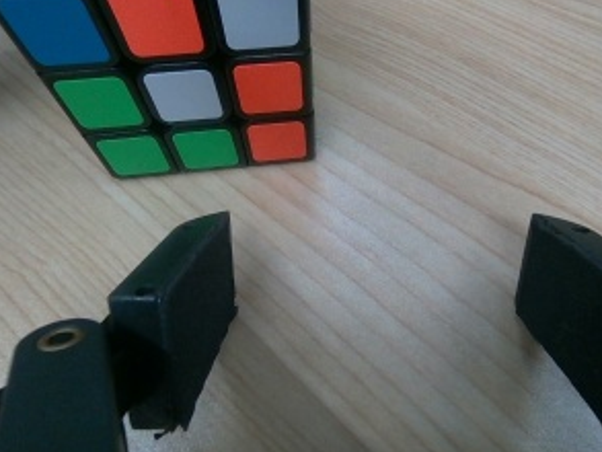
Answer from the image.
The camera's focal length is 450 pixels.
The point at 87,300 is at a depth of 10.9 centimeters.
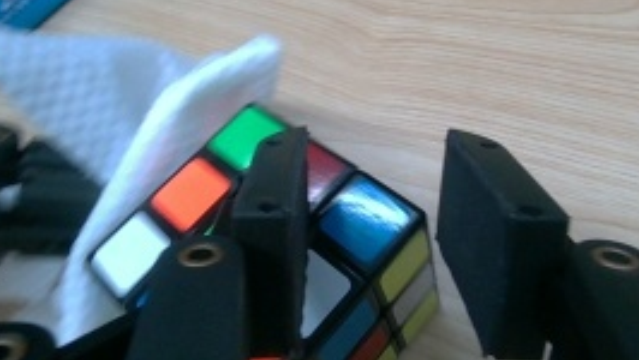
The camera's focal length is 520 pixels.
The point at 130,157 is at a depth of 10.8 centimeters.
